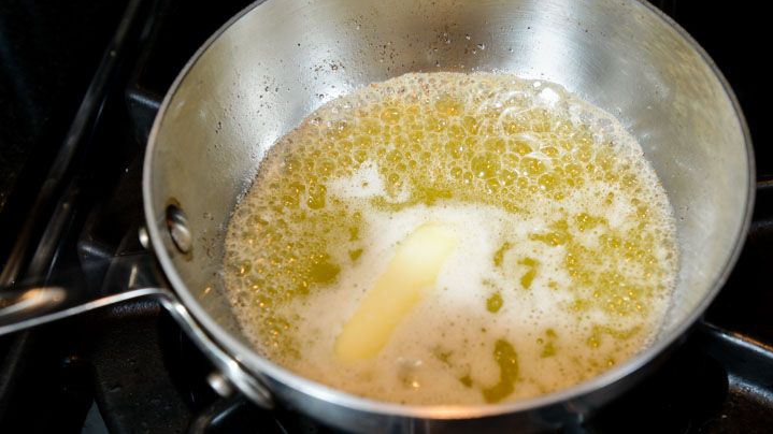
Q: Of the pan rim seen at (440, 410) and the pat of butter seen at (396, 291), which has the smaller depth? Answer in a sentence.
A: The pan rim is nearer.
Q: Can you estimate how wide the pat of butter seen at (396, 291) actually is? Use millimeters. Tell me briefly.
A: 17mm or so.
